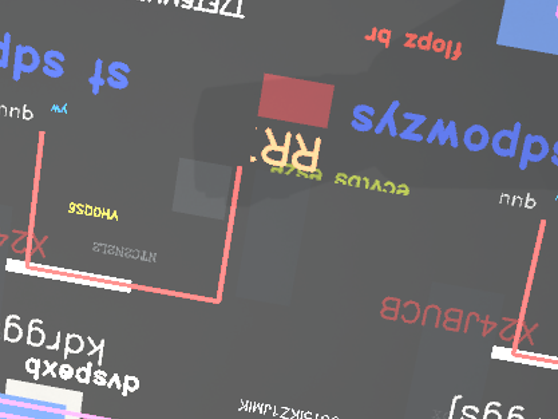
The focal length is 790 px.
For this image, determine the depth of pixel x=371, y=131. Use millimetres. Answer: 222 millimeters
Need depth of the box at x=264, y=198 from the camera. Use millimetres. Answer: 229 millimeters
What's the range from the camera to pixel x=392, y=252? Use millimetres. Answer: 229 millimeters
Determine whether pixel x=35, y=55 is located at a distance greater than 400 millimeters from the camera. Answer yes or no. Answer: No
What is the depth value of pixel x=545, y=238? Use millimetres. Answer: 225 millimeters
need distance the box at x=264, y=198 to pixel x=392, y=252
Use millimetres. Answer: 41 millimeters
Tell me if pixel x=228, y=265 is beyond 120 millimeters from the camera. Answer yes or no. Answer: Yes
